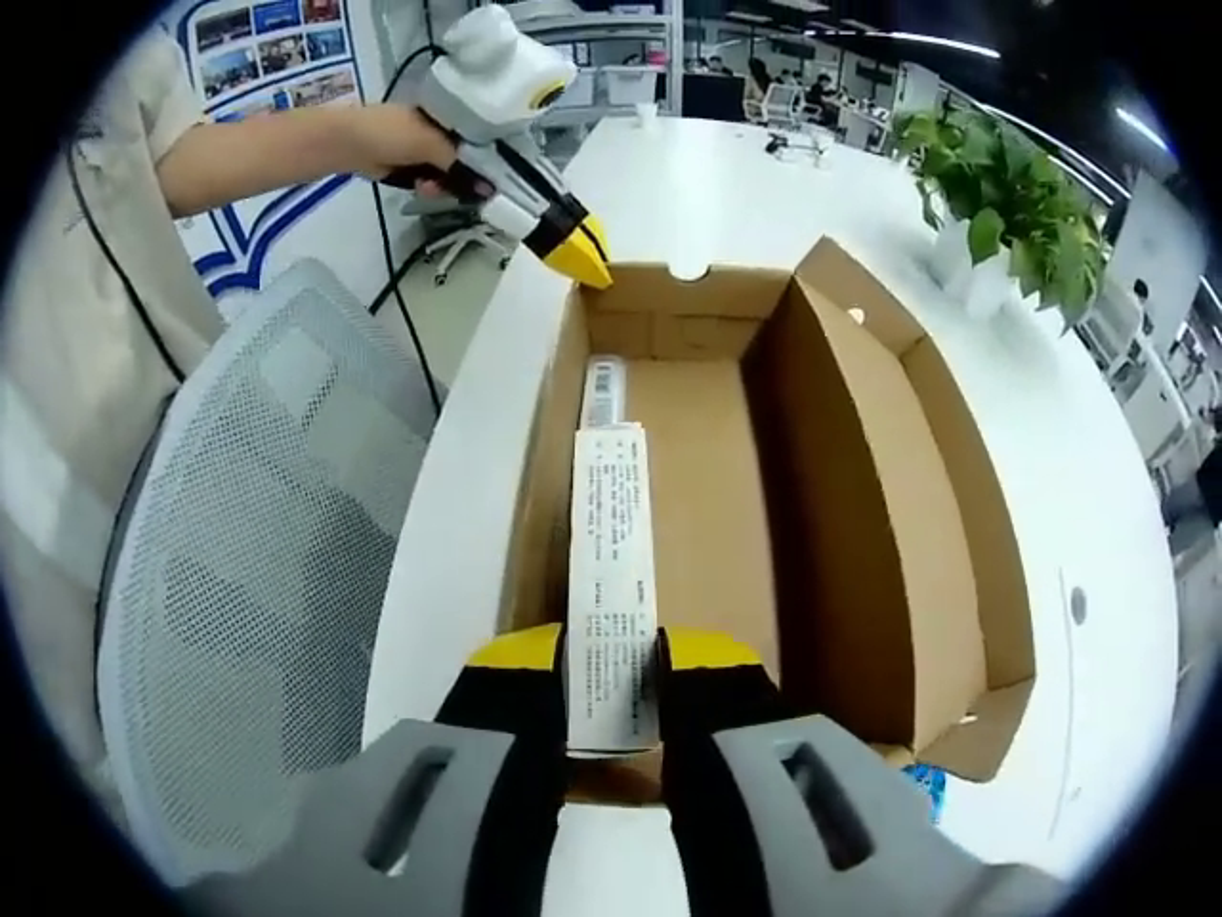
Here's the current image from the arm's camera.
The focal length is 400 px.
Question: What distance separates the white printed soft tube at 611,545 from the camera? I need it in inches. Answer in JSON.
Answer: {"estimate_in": 5.2}

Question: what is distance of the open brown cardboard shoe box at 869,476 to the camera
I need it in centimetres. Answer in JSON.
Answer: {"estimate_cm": 16.0}

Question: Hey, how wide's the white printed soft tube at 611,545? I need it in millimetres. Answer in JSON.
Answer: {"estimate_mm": 26}

